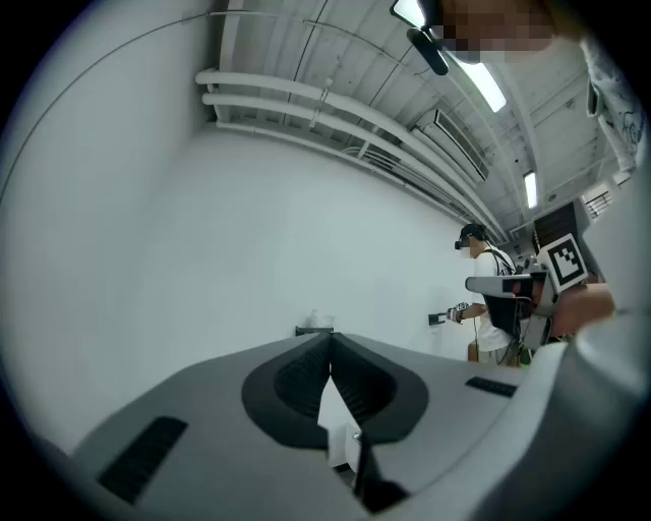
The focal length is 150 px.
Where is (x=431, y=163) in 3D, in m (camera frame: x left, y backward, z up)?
(-1.108, -1.286, 1.026)

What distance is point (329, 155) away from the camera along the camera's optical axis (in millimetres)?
1262

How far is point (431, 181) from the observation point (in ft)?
5.07

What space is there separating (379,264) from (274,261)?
2.417 feet

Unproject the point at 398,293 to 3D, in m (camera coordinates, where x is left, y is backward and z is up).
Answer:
(-0.537, -1.091, -0.257)

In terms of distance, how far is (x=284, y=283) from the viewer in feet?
2.59

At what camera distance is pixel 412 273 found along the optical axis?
4.023ft

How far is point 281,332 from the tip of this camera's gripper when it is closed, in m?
0.72

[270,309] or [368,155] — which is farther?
[368,155]

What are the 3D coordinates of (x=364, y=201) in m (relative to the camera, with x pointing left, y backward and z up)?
(-0.317, -1.241, 0.493)

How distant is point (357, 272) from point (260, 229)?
652 mm

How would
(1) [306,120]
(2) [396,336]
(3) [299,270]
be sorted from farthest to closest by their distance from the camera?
(1) [306,120]
(2) [396,336]
(3) [299,270]

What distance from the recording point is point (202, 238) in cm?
67.7

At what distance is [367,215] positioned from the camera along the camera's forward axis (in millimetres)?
1203

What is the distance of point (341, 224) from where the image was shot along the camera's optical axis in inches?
41.73

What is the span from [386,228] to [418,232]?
500 millimetres

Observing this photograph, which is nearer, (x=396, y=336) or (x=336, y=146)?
(x=396, y=336)

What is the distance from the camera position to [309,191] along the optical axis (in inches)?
40.94

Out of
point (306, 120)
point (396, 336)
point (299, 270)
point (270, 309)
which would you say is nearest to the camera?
point (270, 309)

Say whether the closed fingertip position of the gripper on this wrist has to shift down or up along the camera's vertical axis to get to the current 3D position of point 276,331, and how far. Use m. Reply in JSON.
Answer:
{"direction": "down", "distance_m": 0.302}

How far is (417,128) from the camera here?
1.03 meters

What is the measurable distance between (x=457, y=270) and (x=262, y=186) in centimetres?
231.2

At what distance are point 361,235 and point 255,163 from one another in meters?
0.93

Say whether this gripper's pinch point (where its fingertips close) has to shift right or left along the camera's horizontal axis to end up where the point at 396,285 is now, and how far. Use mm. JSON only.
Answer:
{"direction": "right", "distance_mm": 517}

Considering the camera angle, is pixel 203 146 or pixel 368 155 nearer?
pixel 203 146

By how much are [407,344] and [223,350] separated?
3.892 ft

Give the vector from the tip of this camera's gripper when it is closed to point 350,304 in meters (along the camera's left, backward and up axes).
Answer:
(-0.132, -0.796, -0.221)
